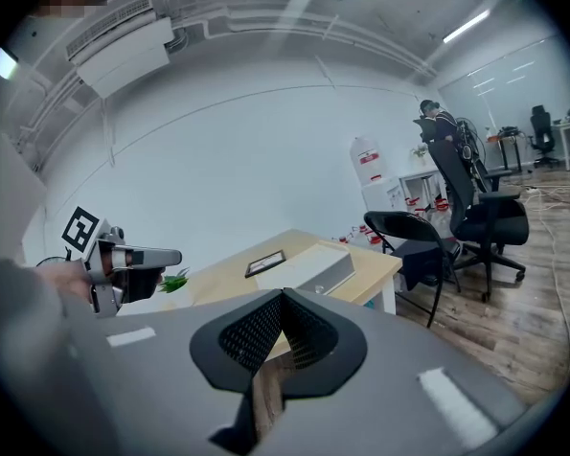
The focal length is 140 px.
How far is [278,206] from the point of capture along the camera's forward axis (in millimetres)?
1212

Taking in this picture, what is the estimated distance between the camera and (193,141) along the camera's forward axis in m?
0.987

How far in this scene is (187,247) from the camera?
3.437 ft

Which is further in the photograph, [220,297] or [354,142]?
[354,142]

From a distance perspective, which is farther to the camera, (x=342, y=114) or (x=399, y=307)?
(x=342, y=114)

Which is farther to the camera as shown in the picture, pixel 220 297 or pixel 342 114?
pixel 342 114

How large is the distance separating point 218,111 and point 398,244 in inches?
73.74

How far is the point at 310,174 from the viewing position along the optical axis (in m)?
1.262

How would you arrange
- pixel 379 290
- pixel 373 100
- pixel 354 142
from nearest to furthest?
pixel 379 290 < pixel 354 142 < pixel 373 100

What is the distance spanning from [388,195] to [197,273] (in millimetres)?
1758

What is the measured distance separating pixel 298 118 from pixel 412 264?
1512 millimetres

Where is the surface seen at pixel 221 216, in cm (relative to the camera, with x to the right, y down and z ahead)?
(-50.8, -9.3, 110.3)

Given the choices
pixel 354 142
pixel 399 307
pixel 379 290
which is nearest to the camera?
pixel 379 290

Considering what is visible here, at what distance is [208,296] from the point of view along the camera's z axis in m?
0.568

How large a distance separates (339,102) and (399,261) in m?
1.870

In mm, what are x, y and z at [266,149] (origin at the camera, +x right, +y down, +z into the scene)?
(-160, -677, 1149)

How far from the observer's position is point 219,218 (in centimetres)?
110.0

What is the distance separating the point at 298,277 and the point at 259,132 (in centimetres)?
126.5

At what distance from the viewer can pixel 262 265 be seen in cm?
67.1

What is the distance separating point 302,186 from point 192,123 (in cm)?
116.0

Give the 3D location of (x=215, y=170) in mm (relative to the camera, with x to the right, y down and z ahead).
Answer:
(-573, -468, 1059)

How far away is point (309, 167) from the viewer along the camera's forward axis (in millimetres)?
1255

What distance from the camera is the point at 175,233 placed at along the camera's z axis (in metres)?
1.018
